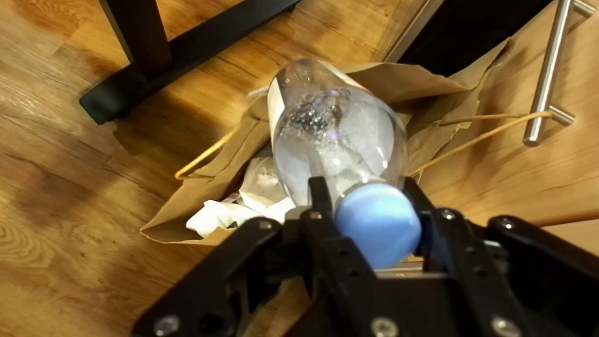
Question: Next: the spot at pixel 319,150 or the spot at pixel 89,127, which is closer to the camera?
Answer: the spot at pixel 319,150

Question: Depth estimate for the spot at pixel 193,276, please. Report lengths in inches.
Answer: approx. 3.7 inches

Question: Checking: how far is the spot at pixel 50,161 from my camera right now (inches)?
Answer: approx. 31.2 inches

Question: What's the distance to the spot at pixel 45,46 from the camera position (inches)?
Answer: approx. 34.1 inches

